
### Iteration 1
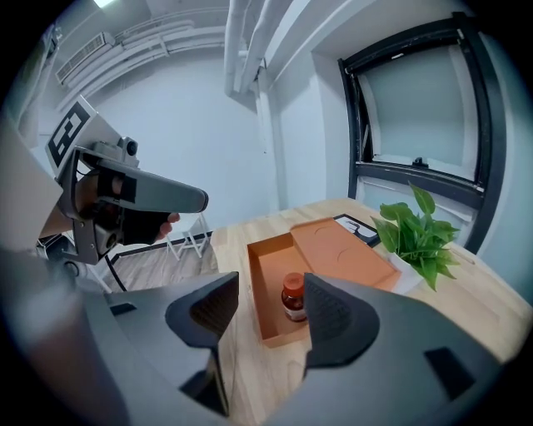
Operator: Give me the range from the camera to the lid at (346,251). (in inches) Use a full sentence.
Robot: The lid at (346,251) has a depth from the camera of 9.4 in.
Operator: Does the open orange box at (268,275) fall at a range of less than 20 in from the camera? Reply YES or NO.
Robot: YES

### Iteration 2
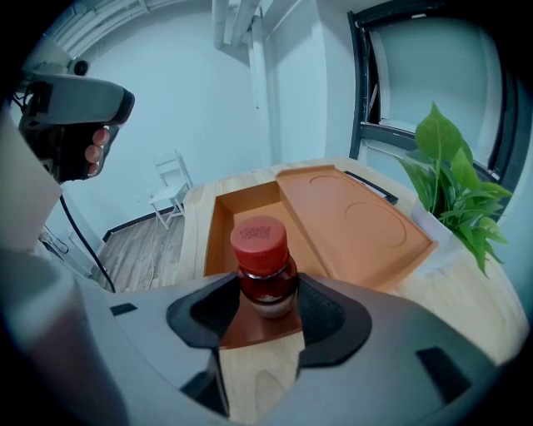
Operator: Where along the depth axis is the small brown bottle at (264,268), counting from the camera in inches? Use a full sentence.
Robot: The small brown bottle at (264,268) is at a depth of 3.1 in.
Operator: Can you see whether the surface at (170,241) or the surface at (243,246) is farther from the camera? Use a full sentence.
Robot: Comparing the surface at (243,246) and the surface at (170,241), the more distant object is the surface at (170,241).
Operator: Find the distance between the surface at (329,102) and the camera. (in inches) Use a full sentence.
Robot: The camera sees the surface at (329,102) at a depth of 21.8 in.
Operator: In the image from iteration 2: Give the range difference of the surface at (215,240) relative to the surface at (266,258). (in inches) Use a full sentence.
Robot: The additional distance from the camera to the surface at (215,240), beyond the surface at (266,258), is 3.9 in.
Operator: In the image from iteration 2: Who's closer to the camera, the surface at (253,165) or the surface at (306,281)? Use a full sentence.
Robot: Comparing how far the surface at (253,165) and the surface at (306,281) are from the camera, the nearer is the surface at (306,281).

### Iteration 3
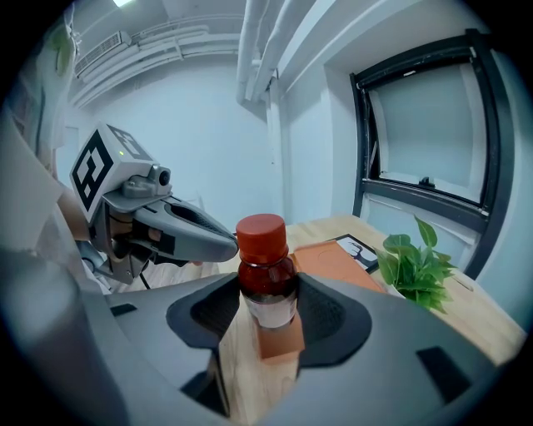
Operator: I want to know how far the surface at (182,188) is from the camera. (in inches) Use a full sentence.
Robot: The camera sees the surface at (182,188) at a depth of 62.2 in.
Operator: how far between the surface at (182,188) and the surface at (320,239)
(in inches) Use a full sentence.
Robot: The distance from the surface at (182,188) to the surface at (320,239) is 73.2 in.
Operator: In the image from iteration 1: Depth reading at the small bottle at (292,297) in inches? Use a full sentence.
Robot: The camera depth at the small bottle at (292,297) is 6.1 in.
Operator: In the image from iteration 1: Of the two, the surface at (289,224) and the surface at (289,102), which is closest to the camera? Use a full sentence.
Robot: Checking the surface at (289,224) against the surface at (289,102), the one with less depth is the surface at (289,224).
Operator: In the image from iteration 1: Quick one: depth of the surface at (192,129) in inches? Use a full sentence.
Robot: From the lens, the surface at (192,129) is about 53.5 in away.
